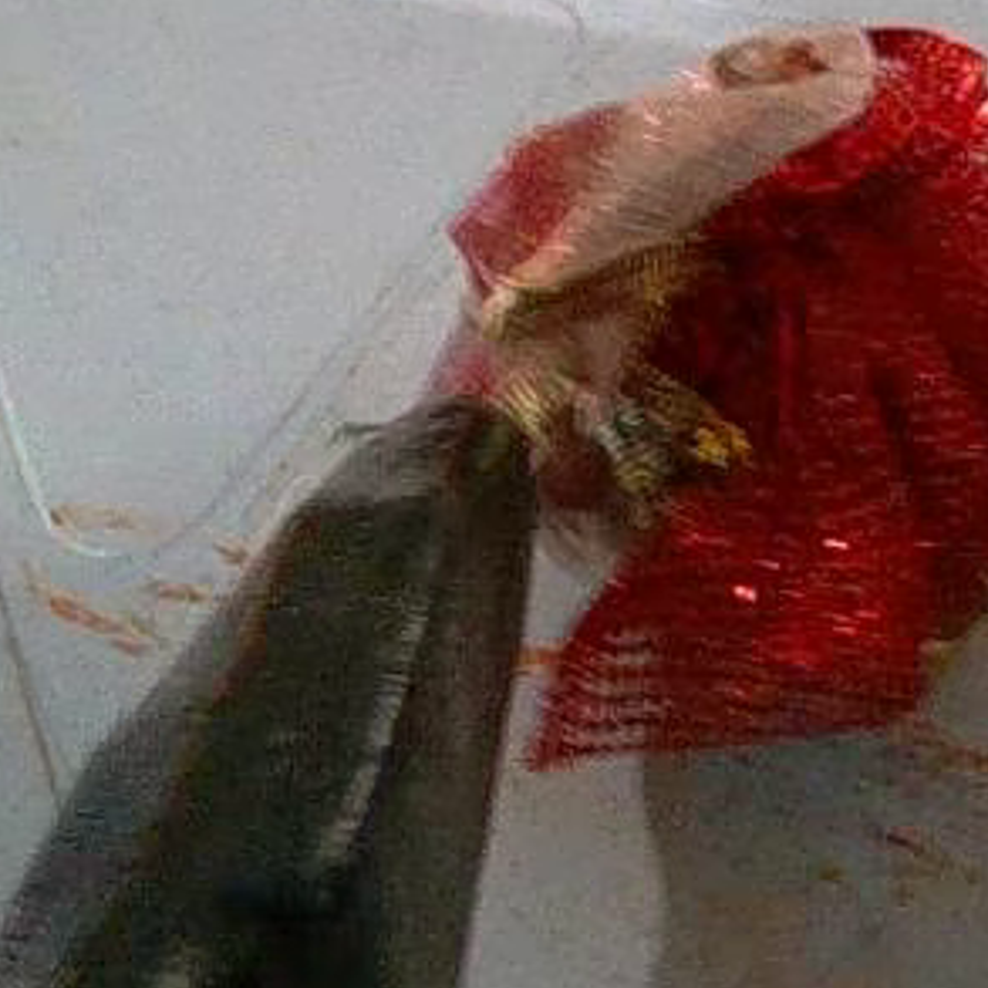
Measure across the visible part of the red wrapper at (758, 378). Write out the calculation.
Real size ≈ 5.5 cm
Endpoints: (687, 83), (844, 728)
Size in pixels = √((844 − 687)² + (728 − 83)²) = 664 px
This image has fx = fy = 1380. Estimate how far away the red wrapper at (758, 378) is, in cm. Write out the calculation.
Distance from the camera = focal length × real size ÷ size in pixels = 1380 × 5.5 ÷ 664 = 11.4 cm
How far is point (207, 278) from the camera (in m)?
0.146
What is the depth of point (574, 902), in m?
0.098
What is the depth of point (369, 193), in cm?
15.9
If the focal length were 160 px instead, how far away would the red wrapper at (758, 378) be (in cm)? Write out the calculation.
Distance from the camera = focal length × real size ÷ size in pixels = 160 × 5.5 ÷ 664 = 1.3 cm
